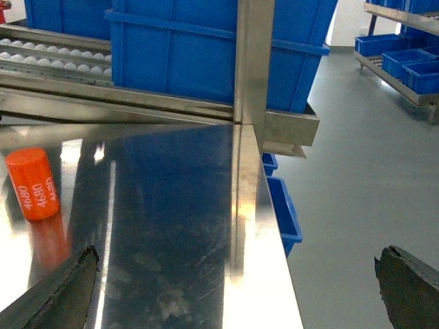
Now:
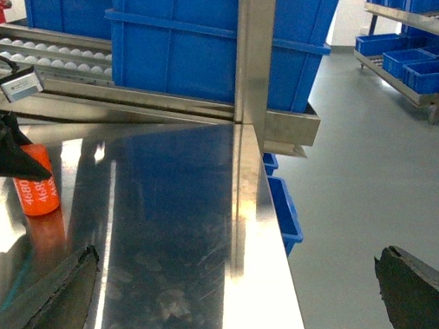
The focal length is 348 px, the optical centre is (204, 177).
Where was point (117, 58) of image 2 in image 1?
[117, 59]
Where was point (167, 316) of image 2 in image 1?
[167, 316]
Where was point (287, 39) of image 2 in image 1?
[286, 39]
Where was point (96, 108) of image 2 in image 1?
[96, 108]
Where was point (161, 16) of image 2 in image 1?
[161, 16]
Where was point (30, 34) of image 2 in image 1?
[30, 34]
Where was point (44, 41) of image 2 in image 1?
[44, 41]
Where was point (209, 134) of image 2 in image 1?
[208, 134]
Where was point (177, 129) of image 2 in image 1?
[176, 130]
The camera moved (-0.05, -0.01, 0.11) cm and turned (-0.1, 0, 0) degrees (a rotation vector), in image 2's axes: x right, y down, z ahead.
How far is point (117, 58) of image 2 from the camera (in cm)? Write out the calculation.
In image 1: (117, 59)
Lens distortion: small
With the camera's turn undone = (117, 59) rotated by (0.1, 0, 0) degrees = (117, 58)
Shift in x = 117 - 117 = 0 px, too small to triangulate
Depth by eye ≈ 77.9 cm
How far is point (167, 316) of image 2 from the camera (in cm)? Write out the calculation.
In image 1: (167, 316)
Lens distortion: small
With the camera's turn undone = (167, 316) rotated by (0.1, 0, 0) degrees = (167, 315)
Shift in y = 315 - 316 = -1 px, too small to triangulate
Depth by eye ≈ 32.3 cm
